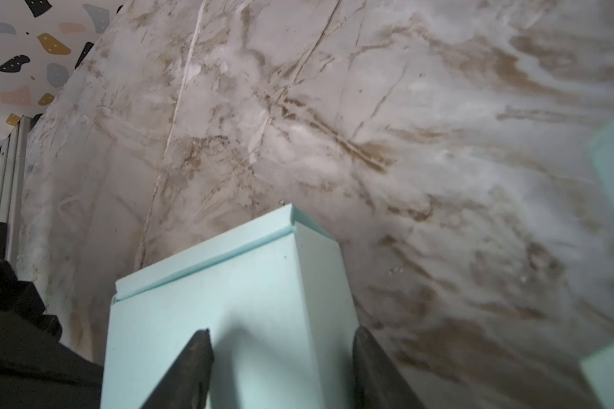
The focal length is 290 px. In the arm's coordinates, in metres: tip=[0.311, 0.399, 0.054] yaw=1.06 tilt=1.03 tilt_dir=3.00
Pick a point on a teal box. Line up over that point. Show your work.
Teal box: at (258, 285)
Where the gripper would land: (278, 344)
Gap right in the image ≈ -0.001 m
Gap up in the image ≈ 0.017 m
Image right, in the arm's axes = (cos(yaw), sin(yaw)) = (cos(1.06), sin(1.06)) = (0.489, 0.872)
Image up, in the arm's axes = (-sin(yaw), cos(yaw)) = (-0.872, 0.489)
Move = gap right * image right + gap up * image up = -0.001 * (0.489, 0.872) + 0.017 * (-0.872, 0.489) = (-0.015, 0.007) m
New position = tip + move = (0.311, 0.399) + (-0.015, 0.007) = (0.296, 0.406) m
Length of the move = sqrt((-0.015)^2 + 0.007^2) = 0.017 m
Lined up before the move (within 0.02 m)? 0.017 < 0.02, so yes
